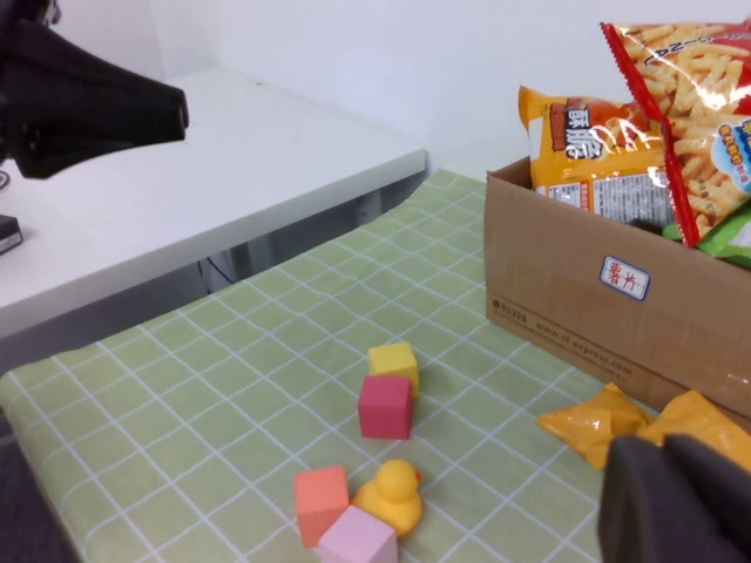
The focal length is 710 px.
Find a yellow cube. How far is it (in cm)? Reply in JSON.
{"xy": [394, 360], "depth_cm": 59.2}
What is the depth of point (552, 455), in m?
0.543
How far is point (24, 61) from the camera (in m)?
0.294
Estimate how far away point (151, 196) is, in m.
0.927
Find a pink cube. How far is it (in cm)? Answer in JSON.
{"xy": [358, 538], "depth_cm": 44.4}
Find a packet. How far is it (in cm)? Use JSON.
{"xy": [687, 70], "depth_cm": 47.1}
